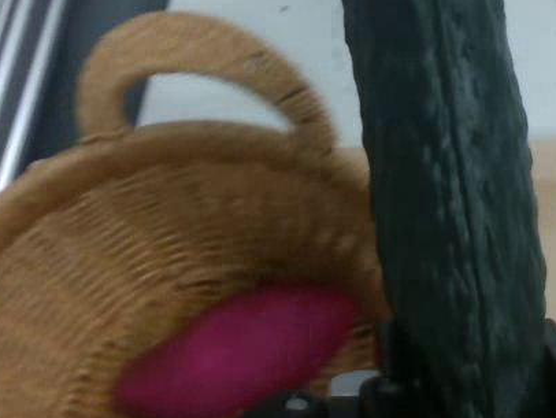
<question>Let me check the distance from pixel [425, 145] to pixel [167, 306]. [centimetres]</question>
<answer>23.3</answer>
<question>closer to camera: pixel [352, 107] or the cucumber located at [448, 159]?</question>
<answer>cucumber located at [448, 159]</answer>
<question>Is pixel [425, 145] or is pixel [167, 306] the farther one from the camera?</question>
<answer>pixel [167, 306]</answer>
<question>Need depth of pixel [282, 369] from the camera. [centimetres]</question>
<answer>31.7</answer>
<question>Estimate how far from the lens pixel [337, 256] is. [centimetres]</question>
<answer>32.7</answer>
<question>Please tell me the depth of pixel [474, 300] as seen from the camera. [centimetres]</question>
<answer>13.9</answer>
<question>Estimate the camera's range to pixel [358, 281]. [centimetres]</question>
<answer>32.4</answer>
